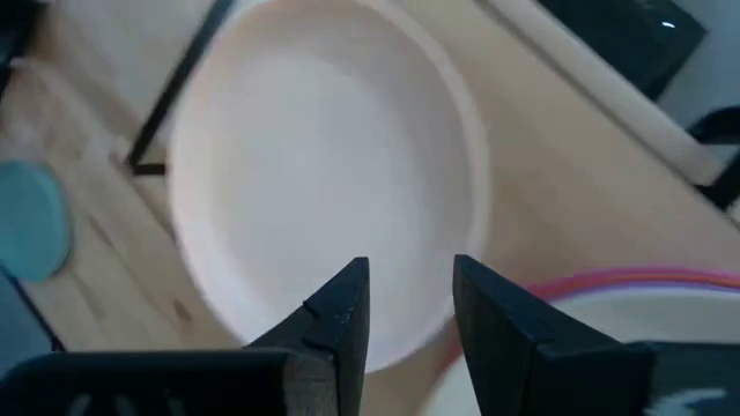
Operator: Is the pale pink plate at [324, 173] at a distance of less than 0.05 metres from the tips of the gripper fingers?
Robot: no
